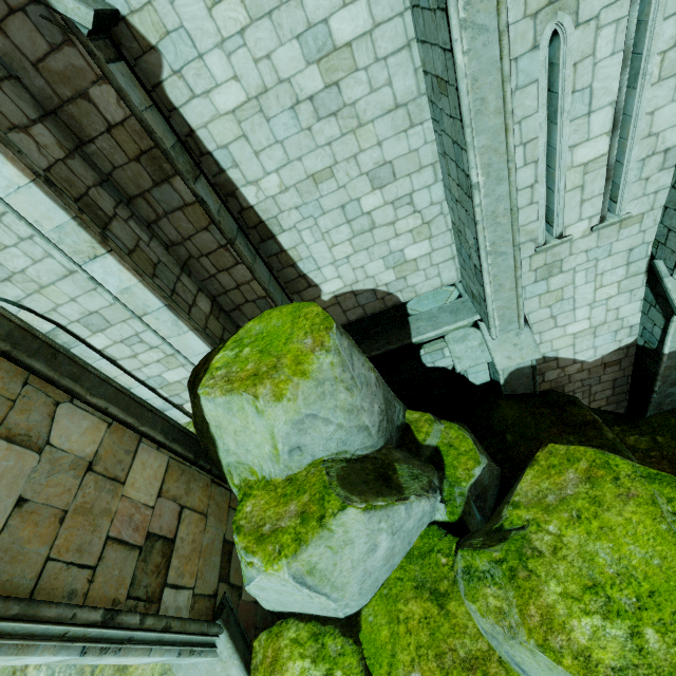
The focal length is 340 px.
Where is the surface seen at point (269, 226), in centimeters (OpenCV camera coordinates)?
(-125, -204, 620)

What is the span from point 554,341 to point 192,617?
25.6 feet

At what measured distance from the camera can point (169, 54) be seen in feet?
14.6

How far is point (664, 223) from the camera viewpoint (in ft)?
18.3

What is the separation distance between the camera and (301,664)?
3584mm

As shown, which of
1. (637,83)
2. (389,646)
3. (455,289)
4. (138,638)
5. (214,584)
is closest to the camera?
(138,638)

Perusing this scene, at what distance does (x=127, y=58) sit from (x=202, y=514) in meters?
5.94

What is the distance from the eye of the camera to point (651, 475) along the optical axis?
3.36 metres

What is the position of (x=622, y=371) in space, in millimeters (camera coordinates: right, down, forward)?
(6711, 784, 7969)

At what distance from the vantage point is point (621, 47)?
3998mm

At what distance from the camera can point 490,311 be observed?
19.6ft

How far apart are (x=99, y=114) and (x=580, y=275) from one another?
314 inches

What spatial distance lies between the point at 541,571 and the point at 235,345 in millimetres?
4027

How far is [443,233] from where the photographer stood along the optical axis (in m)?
6.60

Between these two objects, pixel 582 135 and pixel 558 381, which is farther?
pixel 558 381

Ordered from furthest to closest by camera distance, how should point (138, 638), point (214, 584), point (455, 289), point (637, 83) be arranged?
1. point (455, 289)
2. point (637, 83)
3. point (214, 584)
4. point (138, 638)

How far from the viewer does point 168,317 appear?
530 cm

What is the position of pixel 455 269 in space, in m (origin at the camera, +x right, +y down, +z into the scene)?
(2.52, -1.46, 7.23)

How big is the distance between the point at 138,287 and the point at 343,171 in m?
3.69

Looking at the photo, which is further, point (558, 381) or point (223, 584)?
point (558, 381)

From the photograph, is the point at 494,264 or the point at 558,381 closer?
the point at 494,264

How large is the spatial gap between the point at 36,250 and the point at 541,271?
317 inches

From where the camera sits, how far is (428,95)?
4824 millimetres
